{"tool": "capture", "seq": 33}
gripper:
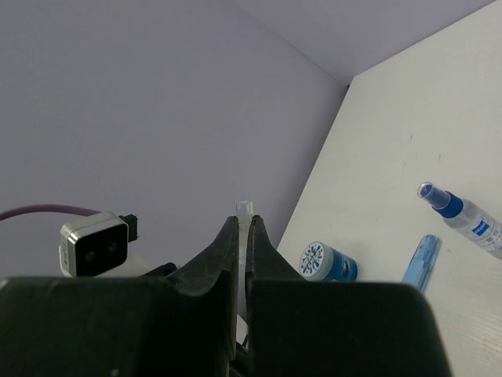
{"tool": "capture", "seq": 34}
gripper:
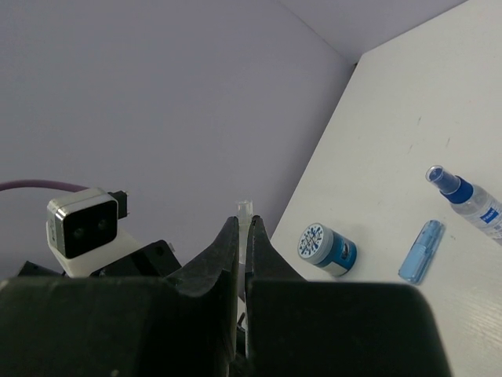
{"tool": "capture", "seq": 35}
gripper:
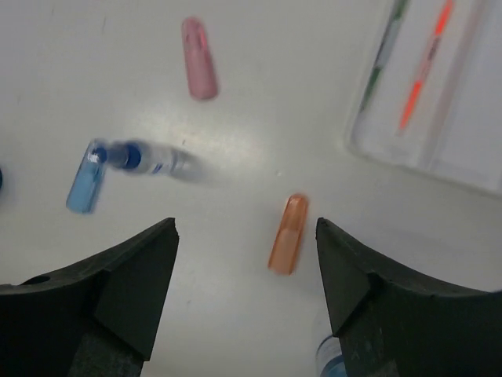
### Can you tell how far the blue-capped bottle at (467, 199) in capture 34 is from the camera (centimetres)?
27.7

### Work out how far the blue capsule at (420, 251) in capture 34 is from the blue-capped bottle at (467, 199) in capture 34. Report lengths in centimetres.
12.4

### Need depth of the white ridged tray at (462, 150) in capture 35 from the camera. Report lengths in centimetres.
30.7

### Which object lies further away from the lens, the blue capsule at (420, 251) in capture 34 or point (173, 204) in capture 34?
point (173, 204) in capture 34

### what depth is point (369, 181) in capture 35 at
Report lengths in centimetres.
32.0

